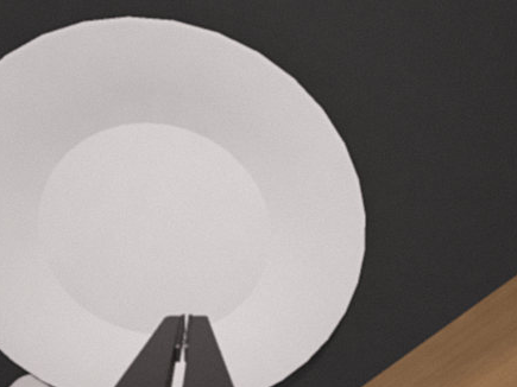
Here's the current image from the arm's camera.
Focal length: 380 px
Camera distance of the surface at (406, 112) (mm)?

It's about 232 mm away.

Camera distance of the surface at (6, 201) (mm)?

It's about 226 mm away.

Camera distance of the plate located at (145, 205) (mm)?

It's about 238 mm away.

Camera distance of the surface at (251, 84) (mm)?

It's about 206 mm away.

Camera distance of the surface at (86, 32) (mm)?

It's about 189 mm away.

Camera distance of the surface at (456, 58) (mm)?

It's about 224 mm away.

